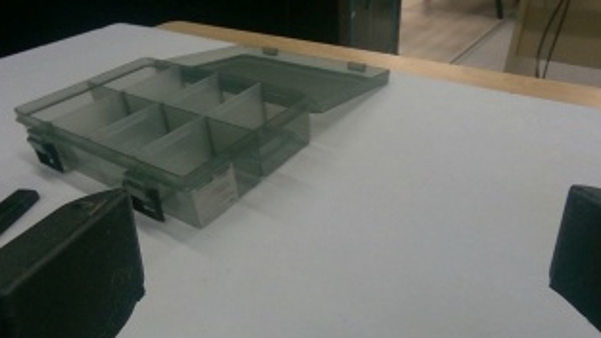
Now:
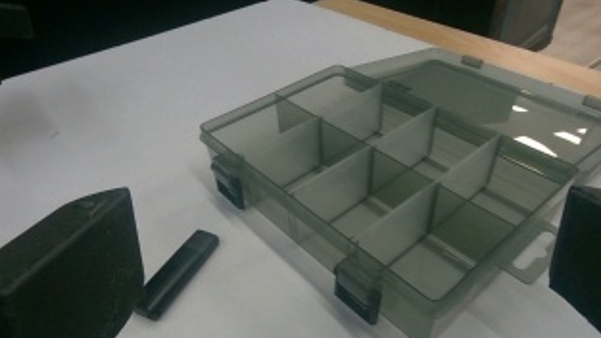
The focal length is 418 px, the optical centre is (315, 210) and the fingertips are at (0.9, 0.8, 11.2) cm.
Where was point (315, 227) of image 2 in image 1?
[107, 157]
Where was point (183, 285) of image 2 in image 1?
[3, 228]
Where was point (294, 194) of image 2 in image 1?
[90, 138]
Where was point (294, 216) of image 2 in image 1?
[92, 154]
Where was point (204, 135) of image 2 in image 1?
[22, 117]
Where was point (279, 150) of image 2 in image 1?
[86, 117]
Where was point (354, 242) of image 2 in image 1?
[132, 157]
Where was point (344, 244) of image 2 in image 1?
[128, 162]
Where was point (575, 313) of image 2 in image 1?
[315, 189]
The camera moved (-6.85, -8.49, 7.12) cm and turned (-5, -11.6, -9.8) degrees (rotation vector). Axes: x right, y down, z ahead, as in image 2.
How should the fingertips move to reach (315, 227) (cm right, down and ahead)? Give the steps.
Same point in image 1: (107, 157)
Lens distortion: small
Without the rotation = (107, 157) rotated by (5, 11.6, 9.8) degrees = (215, 99)
Parallax in y = 99 − 227 = -128 px
Pixels from centre = 99 − 210 = -111 px
Depth = (focal length × move down − pixels from centre × move ahead) / parallax = (418 × (-8.49) − (-111) × 7.12) / (-128) = (-3548.82 − (-790.32)) / (-128) = -2758.5 / (-128) = 21.6 cm
Right of the camera = (x − centre x) × depth / focal length = (315 − 315) × 21.6 / 418 = 0.0 cm
Down from the camera = (y − centre y) × depth / focal length = (227 − 210) × 21.6 / 418 = 0.9 cm
Offset = (right, down, depth) − fingertips = (0.0, 0.9, 21.6) − (0.9, 0.8, 11.2) = (-0.9, 0.1, 10.4) cm
Between the fingers? no
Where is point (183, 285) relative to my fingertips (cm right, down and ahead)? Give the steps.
Same point in image 1: (3, 228)
Lens distortion: small
Without the rotation = (3, 228) rotated by (5, 11.6, 9.8) degrees = (122, 151)
Parallax in y = 151 − 285 = -134 px
Pixels from centre = 151 − 210 = -59 px
Depth = (focal length × move down − pixels from centre × move ahead) / parallax = (418 × (-8.49) − (-59) × 7.12) / (-134) = (-3548.82 − (-420.08)) / (-134) = -3128.74 / (-134) = 23.3 cm
Right of the camera = (x − centre x) × depth / focal length = (183 − 315) × 23.3 / 418 = -7.4 cm
Down from the camera = (y − centre y) × depth / focal length = (285 − 210) × 23.3 / 418 = 4.2 cm
Offset = (right, down, depth) − fingertips = (-7.4, 4.2, 23.3) − (0.9, 0.8, 11.2) = (-8.3, 3.4, 12.1) cm
Between the fingers? no
